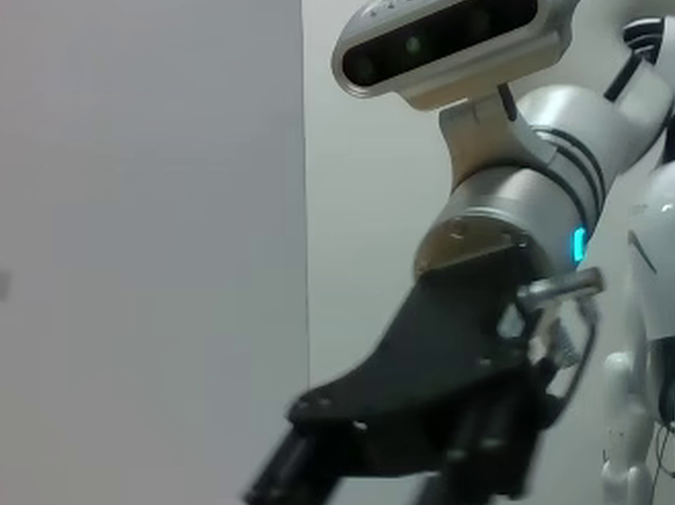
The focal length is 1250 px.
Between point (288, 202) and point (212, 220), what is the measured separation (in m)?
0.05

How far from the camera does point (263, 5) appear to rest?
0.80 meters

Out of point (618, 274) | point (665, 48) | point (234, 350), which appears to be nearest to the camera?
point (234, 350)

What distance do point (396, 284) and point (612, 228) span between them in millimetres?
491

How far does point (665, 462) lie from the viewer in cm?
182.2

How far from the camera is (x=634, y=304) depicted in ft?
7.11

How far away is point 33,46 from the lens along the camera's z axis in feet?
2.64

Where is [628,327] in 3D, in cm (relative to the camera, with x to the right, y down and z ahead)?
(52.5, 13.5, 224.0)

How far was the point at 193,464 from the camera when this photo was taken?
2.620 feet

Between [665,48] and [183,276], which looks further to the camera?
[665,48]

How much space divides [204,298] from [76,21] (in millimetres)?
192

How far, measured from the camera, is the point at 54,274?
0.80 metres

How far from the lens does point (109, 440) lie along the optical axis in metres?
0.80

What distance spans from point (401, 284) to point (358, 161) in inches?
11.48

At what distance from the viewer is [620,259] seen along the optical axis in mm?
2759

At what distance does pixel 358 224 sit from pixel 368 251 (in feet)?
0.21

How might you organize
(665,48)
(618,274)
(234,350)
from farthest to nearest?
(618,274), (665,48), (234,350)

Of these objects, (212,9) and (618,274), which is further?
(618,274)

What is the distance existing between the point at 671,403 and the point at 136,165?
51.40 inches

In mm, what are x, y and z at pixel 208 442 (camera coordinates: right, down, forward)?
(-83, 122, 799)

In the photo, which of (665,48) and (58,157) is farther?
(665,48)

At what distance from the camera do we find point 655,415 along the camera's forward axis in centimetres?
208.3

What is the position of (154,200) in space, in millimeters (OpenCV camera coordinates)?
(-116, -33, 802)
